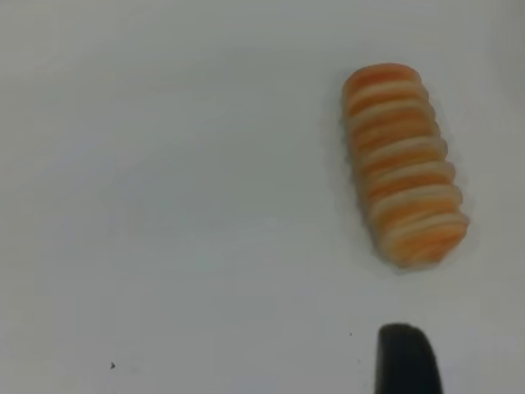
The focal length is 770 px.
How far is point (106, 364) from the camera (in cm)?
49.8
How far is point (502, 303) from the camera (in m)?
0.507
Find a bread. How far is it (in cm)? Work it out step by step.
Position in the image: (404, 161)
Edges: (371, 66), (429, 263)
Size in the image = sqrt((429 - 371)^2 + (263 - 66)^2) = 205 px
True size ≈ 14.6 cm
Distance = focal length * true size / size in the image = 770 * 14.6 / 205 = 54.8 cm
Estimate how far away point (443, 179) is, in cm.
50.3
